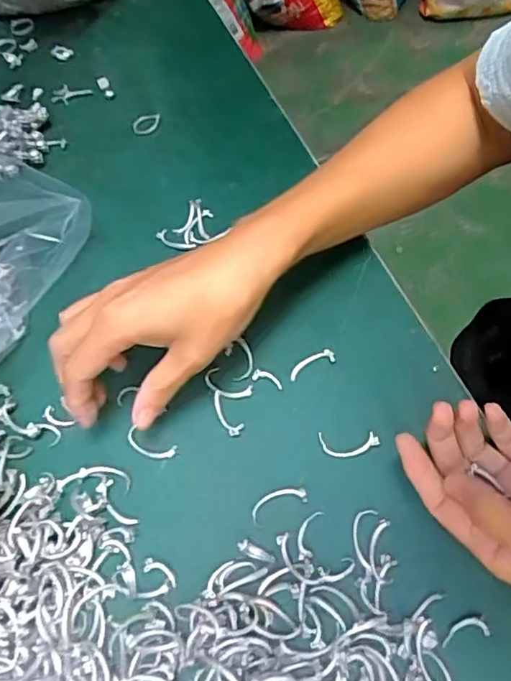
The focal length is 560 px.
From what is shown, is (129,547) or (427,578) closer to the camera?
(427,578)

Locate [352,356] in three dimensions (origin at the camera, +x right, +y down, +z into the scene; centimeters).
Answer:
(6.3, 0.9, 34.3)

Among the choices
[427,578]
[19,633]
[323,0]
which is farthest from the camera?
[323,0]

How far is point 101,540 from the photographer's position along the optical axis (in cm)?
33.4

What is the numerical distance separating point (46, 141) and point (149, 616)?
358 mm

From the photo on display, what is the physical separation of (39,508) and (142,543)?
0.06 metres

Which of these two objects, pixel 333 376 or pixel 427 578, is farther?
pixel 333 376

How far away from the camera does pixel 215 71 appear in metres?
0.48

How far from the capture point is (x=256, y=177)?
1.371 ft

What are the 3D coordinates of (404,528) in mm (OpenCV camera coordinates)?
(82, 98, 297)

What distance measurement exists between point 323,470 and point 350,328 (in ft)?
0.29

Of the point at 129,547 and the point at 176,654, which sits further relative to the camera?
the point at 129,547

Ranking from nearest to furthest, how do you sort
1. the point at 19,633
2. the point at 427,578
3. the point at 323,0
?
the point at 427,578 < the point at 19,633 < the point at 323,0

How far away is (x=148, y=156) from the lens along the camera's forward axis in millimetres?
451

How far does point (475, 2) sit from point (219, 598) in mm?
1721

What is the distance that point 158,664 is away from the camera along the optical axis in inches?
11.78

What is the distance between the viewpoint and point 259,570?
1.012 feet

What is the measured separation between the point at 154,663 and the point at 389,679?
113 mm

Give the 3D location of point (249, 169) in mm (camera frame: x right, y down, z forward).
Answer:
(-1, -132, 420)

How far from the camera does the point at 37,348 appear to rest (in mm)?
397

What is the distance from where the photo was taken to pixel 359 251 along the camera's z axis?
14.52 inches

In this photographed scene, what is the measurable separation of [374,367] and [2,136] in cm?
33.4

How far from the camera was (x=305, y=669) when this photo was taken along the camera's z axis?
285 millimetres
